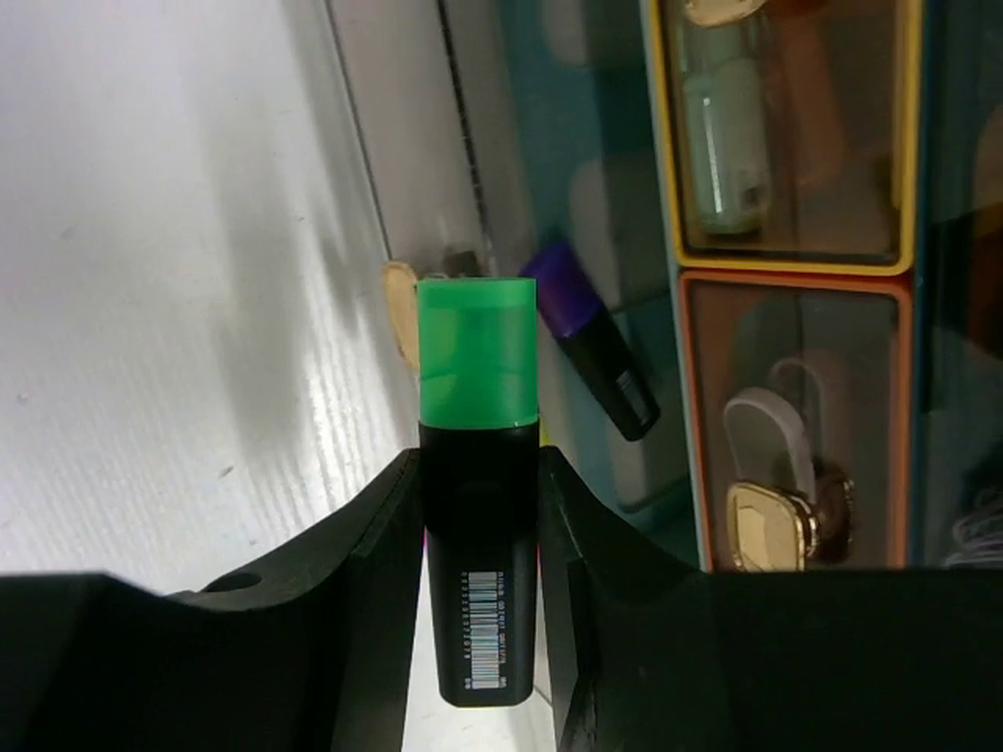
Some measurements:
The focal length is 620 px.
Suppose someone insists the purple-capped highlighter at (580, 321) is not closer to the camera than the green-capped highlighter at (475, 321). Are they right or wrong?
Answer: Right
If a photographer sorted just the green-capped highlighter at (475, 321) and the purple-capped highlighter at (580, 321) into near and far layers, would the purple-capped highlighter at (580, 321) go in the foreground or the background?
Answer: The background
